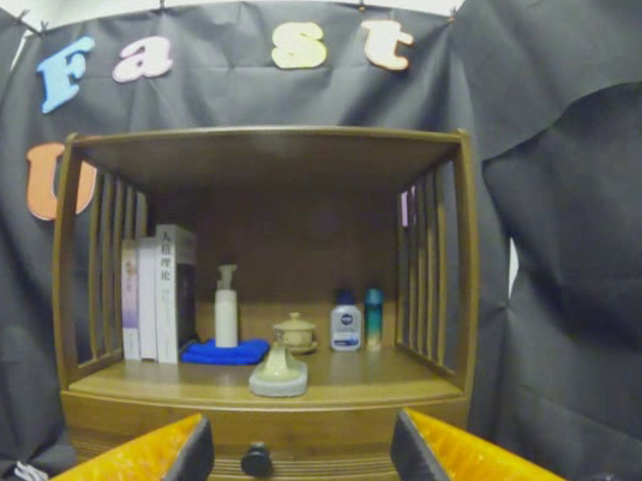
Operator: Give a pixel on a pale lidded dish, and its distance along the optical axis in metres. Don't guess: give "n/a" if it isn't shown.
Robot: (279, 376), 0.465 metres
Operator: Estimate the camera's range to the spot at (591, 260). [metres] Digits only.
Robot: 0.728
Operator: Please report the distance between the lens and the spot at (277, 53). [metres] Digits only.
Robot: 1.257
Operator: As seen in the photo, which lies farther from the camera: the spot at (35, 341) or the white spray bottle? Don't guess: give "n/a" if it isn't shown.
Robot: spot at (35, 341)
